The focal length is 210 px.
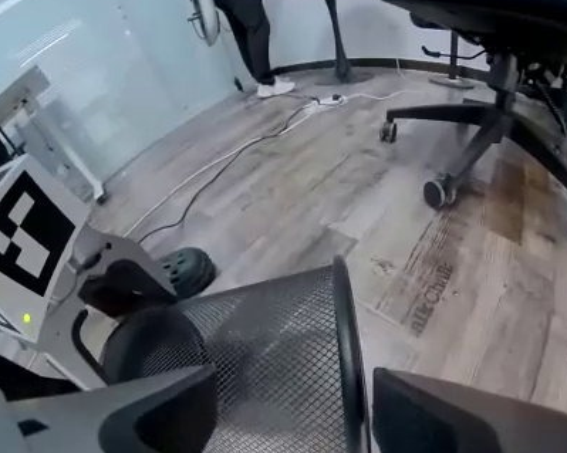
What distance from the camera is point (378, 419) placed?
59 millimetres

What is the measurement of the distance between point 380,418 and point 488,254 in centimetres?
44.7

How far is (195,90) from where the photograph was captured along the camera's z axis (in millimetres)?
1843

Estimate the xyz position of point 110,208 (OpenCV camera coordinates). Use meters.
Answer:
(-0.924, -0.134, 1.001)

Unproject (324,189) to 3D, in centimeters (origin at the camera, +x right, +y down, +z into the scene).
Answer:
(10.9, -10.0, 57.8)

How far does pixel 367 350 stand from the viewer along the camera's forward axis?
275 mm

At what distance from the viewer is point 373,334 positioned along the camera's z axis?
289 mm

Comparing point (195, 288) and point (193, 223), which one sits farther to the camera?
point (193, 223)

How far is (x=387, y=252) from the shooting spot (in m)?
0.390

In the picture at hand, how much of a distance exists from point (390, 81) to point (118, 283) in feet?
5.841

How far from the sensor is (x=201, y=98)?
1.904 metres

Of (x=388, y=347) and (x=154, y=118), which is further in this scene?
(x=154, y=118)

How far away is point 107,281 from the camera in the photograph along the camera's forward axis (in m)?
0.163

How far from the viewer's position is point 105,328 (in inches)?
17.18

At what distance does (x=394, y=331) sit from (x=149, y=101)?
87.60 inches

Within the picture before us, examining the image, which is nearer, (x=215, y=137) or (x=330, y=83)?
(x=215, y=137)

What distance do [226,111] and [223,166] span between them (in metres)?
0.994
